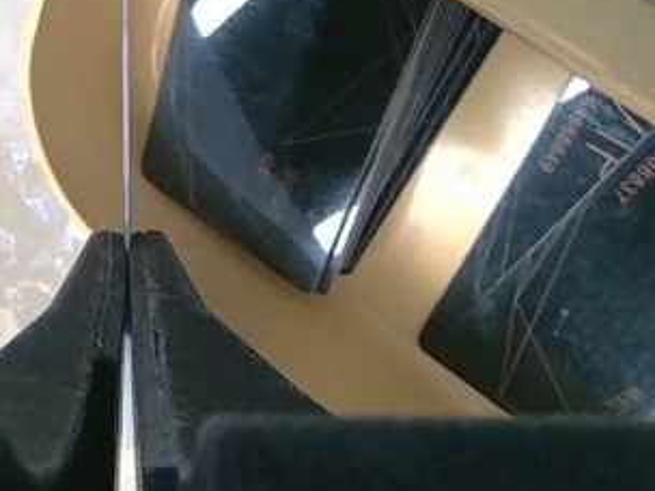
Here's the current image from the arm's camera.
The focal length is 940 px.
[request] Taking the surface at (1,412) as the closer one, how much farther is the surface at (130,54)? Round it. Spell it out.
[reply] fourteen centimetres
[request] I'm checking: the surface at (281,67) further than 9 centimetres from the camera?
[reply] yes
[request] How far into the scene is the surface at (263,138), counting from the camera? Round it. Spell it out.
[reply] twenty centimetres
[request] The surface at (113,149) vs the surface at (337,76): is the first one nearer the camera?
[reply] no
